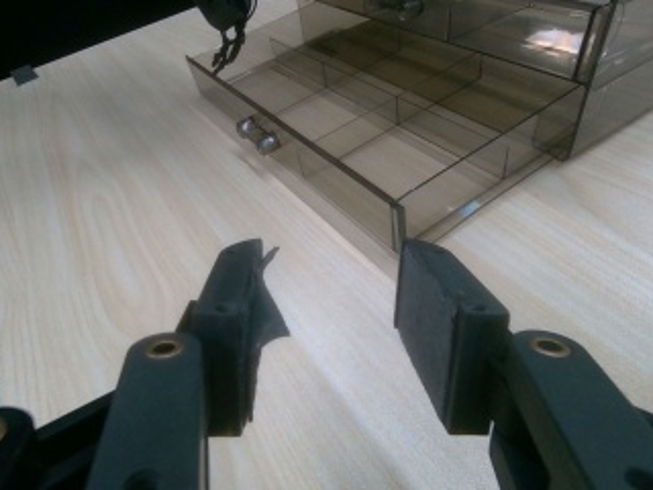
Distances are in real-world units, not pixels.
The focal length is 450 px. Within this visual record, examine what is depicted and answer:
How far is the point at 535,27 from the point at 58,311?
0.25m

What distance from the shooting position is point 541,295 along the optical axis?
17.2 centimetres

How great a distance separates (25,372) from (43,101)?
0.978 feet

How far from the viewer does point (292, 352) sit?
6.60 inches

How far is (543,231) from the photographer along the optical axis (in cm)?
19.4

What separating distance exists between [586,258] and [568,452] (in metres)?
0.15

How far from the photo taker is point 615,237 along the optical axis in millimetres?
187

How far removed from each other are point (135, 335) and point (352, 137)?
0.16 metres

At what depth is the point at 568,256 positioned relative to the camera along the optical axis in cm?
18.3

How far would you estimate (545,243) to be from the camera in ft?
0.62

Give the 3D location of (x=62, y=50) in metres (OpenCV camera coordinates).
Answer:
(-0.657, -0.485, 1.046)

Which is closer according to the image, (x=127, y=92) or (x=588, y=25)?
(x=588, y=25)

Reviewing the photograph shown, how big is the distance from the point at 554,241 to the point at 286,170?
13.6cm

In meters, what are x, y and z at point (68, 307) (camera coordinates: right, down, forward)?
(-0.121, 0.029, 0.198)

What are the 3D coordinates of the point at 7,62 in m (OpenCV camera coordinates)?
(-0.780, -0.447, 1.015)

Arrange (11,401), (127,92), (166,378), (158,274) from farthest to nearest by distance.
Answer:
1. (127,92)
2. (158,274)
3. (11,401)
4. (166,378)

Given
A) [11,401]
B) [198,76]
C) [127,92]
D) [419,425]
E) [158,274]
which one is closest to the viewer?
[419,425]

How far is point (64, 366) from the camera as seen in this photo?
0.576ft

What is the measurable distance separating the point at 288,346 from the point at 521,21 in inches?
6.85

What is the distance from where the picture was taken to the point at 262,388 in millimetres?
158

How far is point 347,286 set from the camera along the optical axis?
18.6 centimetres

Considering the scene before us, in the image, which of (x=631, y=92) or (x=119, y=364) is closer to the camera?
(x=119, y=364)

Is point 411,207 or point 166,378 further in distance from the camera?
point 411,207
